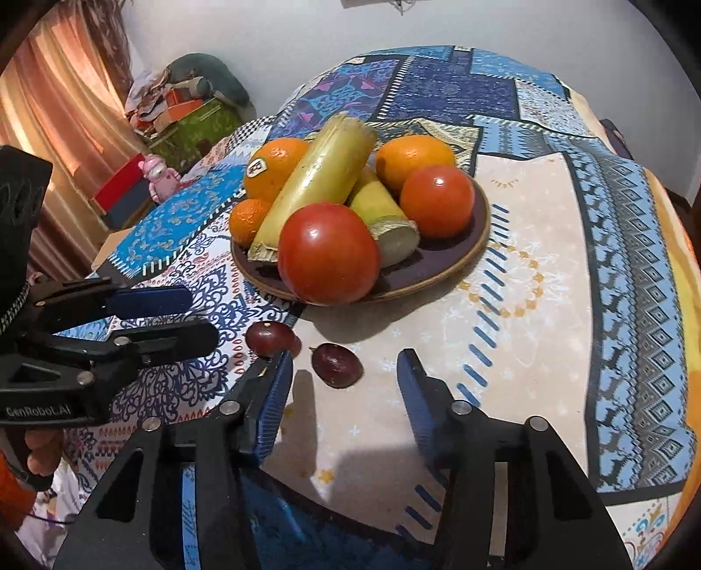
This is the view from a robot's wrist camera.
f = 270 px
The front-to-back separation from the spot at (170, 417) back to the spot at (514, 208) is 4 centimeters.
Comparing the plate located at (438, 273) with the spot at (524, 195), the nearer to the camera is the plate located at (438, 273).
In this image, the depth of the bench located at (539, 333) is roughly 11 centimeters.
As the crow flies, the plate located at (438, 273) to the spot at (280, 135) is 42 centimeters.
